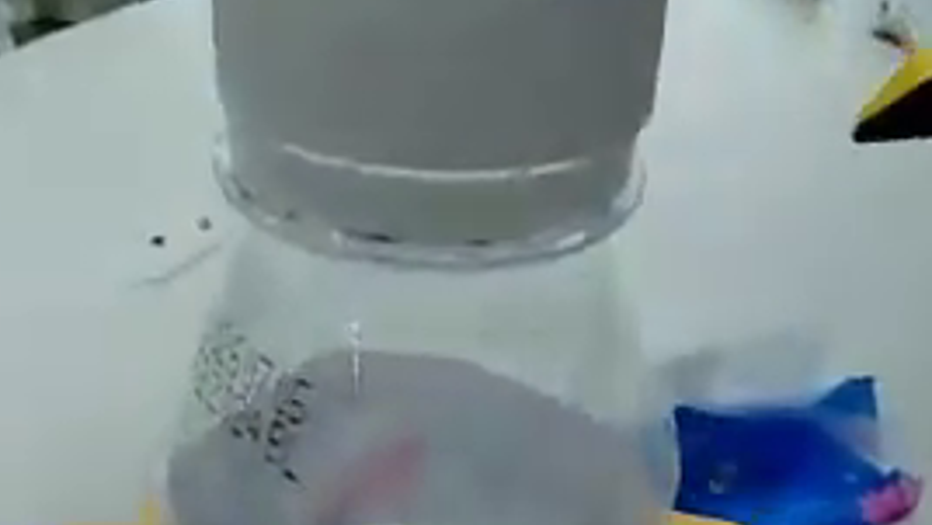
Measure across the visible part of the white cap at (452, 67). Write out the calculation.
Real span ≈ 3.9 cm
Edge pixels: (217, 67), (655, 67)
Span in pixels = 655 − 217 = 438 px
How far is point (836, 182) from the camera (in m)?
0.488
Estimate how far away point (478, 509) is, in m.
0.069
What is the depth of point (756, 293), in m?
0.391
